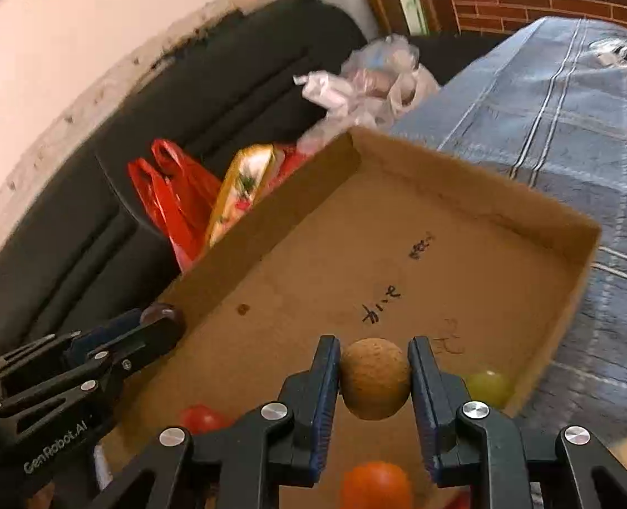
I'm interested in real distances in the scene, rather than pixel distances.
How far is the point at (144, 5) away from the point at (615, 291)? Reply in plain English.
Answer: Best guess: 139cm.
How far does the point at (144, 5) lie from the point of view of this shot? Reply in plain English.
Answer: 86cm, roughly.
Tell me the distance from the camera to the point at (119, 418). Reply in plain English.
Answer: The camera is 23cm from the point at (119, 418).
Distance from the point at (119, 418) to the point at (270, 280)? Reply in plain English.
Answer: Around 18cm, point to point.
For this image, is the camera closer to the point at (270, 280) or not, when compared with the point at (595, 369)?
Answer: no
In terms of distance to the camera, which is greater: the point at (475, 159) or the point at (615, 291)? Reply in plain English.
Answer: That would be the point at (475, 159).
